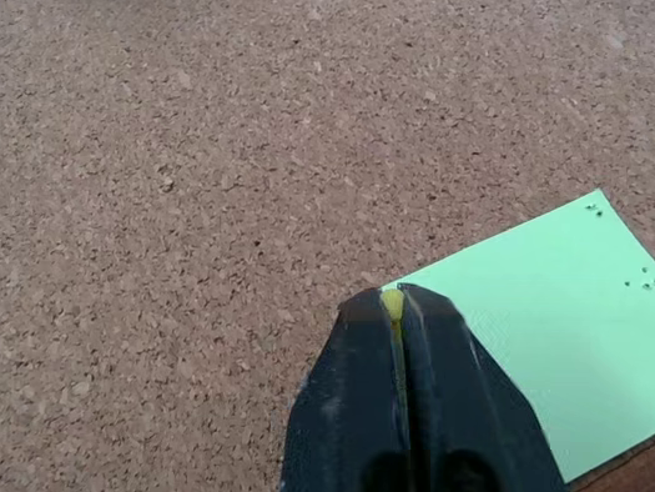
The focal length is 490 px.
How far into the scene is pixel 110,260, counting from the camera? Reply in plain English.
Around 120 mm.

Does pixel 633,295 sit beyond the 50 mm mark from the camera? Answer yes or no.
yes

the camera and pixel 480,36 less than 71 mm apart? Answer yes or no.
no

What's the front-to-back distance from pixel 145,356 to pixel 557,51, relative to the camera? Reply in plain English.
About 44 mm further away.

